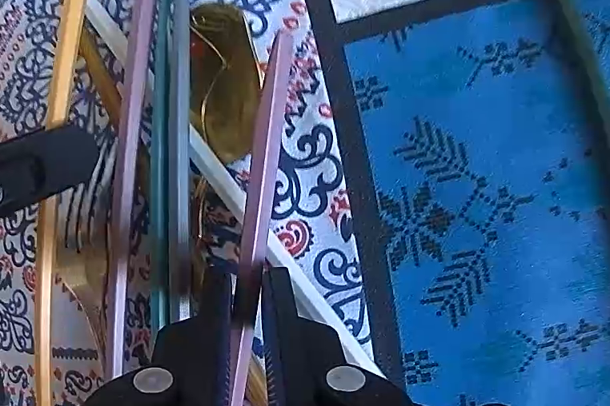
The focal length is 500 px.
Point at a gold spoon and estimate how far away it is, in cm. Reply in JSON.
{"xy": [227, 81], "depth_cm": 14.7}
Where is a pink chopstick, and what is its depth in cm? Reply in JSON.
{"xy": [264, 161], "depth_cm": 12.7}
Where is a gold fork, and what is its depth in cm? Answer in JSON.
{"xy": [84, 210], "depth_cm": 17.6}
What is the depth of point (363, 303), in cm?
12.6
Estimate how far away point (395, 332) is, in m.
0.121
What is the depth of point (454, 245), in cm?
11.8
